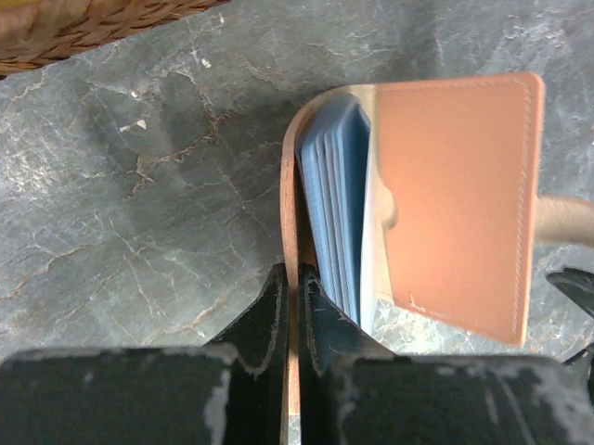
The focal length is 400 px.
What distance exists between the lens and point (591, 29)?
21.4 cm

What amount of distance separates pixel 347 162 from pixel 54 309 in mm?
121

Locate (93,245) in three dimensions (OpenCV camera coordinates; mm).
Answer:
(-75, 8, 148)

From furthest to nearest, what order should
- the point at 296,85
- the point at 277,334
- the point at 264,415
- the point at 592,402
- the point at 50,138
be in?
the point at 592,402 > the point at 296,85 > the point at 50,138 > the point at 277,334 > the point at 264,415

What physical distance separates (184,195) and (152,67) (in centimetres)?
4.7

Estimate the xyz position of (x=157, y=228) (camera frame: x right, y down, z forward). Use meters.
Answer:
(-0.054, 0.002, 0.155)

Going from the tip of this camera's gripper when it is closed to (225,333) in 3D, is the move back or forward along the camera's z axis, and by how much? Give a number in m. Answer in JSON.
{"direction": "back", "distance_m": 0.063}

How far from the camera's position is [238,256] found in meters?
0.17

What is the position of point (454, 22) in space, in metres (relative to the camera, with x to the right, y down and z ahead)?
(0.070, -0.089, 0.178)

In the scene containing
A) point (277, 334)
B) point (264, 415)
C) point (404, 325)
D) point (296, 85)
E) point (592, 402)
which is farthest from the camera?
point (592, 402)

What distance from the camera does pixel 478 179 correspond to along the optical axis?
137 mm

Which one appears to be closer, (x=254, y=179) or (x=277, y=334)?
(x=277, y=334)

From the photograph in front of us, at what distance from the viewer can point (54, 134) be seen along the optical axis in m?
0.13

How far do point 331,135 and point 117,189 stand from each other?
0.08m

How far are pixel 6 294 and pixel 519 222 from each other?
180 mm

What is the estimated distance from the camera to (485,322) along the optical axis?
15.8 cm

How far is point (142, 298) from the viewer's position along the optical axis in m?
0.16

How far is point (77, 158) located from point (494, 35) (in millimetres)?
189

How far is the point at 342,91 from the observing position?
160mm

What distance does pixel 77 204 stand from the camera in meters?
0.14

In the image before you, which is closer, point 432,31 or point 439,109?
point 439,109

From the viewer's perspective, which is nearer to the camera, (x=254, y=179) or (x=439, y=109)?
(x=439, y=109)

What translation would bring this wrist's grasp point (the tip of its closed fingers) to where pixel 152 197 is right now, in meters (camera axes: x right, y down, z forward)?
(-0.053, -0.028, 0.002)

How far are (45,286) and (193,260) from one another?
5.4 centimetres

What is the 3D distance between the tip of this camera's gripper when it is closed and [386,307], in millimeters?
94

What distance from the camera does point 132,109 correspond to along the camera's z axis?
0.14 m

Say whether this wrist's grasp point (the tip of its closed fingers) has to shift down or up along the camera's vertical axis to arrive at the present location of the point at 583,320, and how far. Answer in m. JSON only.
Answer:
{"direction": "down", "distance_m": 0.061}
